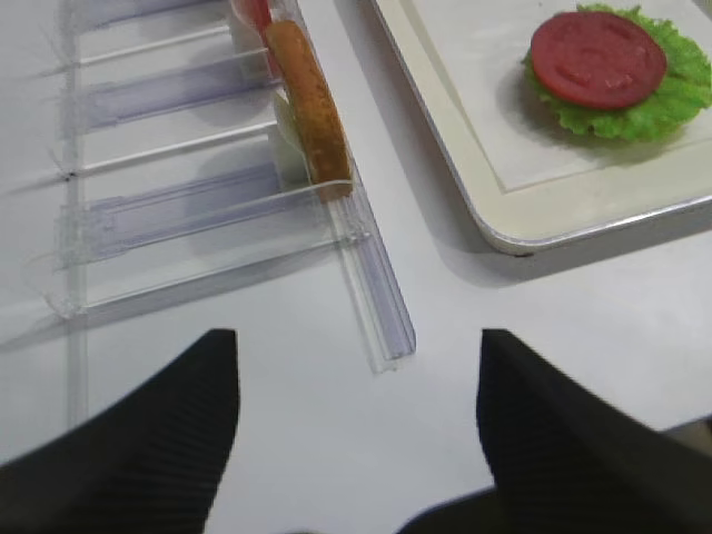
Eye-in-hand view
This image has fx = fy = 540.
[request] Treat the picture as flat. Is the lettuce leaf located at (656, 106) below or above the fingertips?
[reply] The lettuce leaf located at (656, 106) appears above the fingertips in the picture.
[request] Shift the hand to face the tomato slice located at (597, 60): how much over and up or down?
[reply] Move the gripper 15.5 centimetres to the right and 5.0 centimetres up.
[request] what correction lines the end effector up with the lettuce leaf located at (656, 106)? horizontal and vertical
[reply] Shift it 18.6 centimetres to the right and 2.4 centimetres up.
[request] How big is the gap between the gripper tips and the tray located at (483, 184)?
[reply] The gap is 24.2 centimetres.
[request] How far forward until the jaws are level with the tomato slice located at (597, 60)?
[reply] Roughly 26.4 centimetres ahead of the tips.
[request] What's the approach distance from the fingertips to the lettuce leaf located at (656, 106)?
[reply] 24.1 centimetres forward.
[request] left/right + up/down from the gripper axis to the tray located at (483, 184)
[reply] The alignment correction needed for the tray located at (483, 184) in the gripper's frame is 8.0 centimetres to the right and 2.1 centimetres down.
